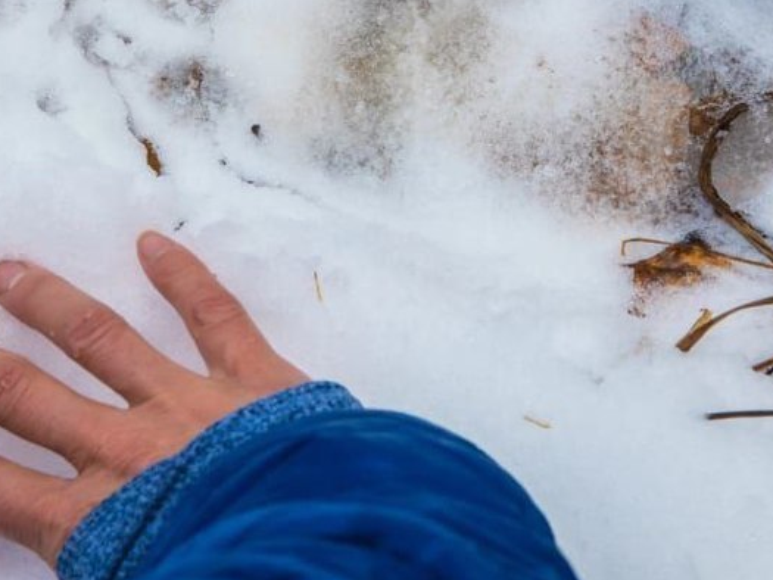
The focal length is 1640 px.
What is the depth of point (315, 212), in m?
0.659
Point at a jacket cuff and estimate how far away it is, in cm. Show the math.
Location: (159, 490)
Opposite edges: (61, 579), (326, 380)
Span in pixels = √((326 - 61)² + (579 - 380)²) = 331 px
Real span ≈ 11.5 cm
Depth = focal length × real span / span in pixels = 1640 × 11.5 / 331 = 57.0 cm
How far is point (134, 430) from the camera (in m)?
0.598
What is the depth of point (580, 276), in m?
0.670
